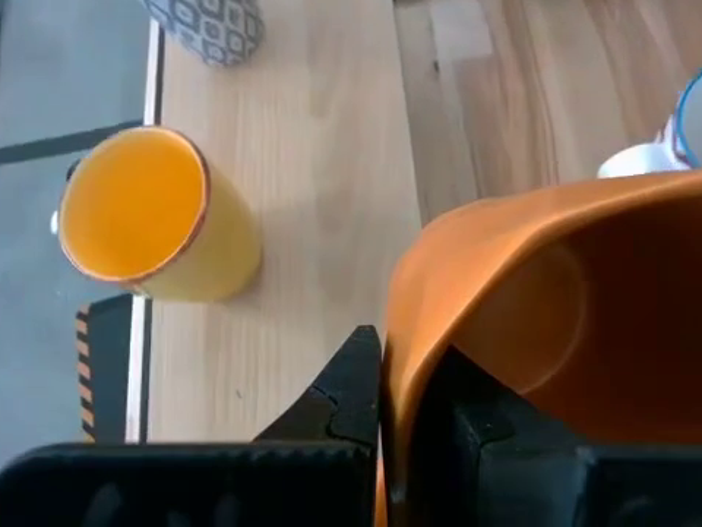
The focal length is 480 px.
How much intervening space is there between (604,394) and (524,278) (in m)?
0.04

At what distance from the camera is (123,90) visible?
1597 mm

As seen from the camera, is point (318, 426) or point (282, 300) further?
point (282, 300)

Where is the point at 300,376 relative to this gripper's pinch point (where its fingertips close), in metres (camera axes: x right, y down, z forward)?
(-0.043, 0.052, 0.192)

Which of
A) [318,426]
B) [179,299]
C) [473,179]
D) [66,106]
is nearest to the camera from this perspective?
[318,426]

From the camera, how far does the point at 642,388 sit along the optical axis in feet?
0.40

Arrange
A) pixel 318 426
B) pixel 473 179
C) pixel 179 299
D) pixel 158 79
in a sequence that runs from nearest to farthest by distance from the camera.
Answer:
pixel 318 426 → pixel 179 299 → pixel 473 179 → pixel 158 79

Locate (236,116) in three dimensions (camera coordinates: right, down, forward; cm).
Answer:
(-8.9, -11.3, 36.7)

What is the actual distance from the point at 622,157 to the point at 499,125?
0.13 meters

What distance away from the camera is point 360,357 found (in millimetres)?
86

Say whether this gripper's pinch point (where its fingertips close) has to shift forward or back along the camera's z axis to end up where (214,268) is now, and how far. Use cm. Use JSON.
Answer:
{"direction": "forward", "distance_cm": 15.1}

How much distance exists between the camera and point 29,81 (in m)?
1.71

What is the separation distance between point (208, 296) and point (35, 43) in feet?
6.59

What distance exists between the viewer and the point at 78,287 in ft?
4.64

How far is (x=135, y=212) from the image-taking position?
10.57 inches

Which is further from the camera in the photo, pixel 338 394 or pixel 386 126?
pixel 386 126

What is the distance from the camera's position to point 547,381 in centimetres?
14.5

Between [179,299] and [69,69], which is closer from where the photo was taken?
[179,299]

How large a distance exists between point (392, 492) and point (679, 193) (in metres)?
0.06

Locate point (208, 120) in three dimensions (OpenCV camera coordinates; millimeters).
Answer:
(-111, -111, 371)

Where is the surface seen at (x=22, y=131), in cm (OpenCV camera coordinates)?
(-114.4, -46.1, 164.9)

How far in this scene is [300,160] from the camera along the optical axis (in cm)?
34.5

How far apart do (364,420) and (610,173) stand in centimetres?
24.8

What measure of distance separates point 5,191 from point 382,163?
1.74 meters

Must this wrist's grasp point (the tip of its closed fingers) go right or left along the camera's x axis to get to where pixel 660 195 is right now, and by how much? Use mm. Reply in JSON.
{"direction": "right", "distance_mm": 30}

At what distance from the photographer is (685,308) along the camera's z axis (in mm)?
110

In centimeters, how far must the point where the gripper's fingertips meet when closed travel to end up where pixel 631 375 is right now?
6.7
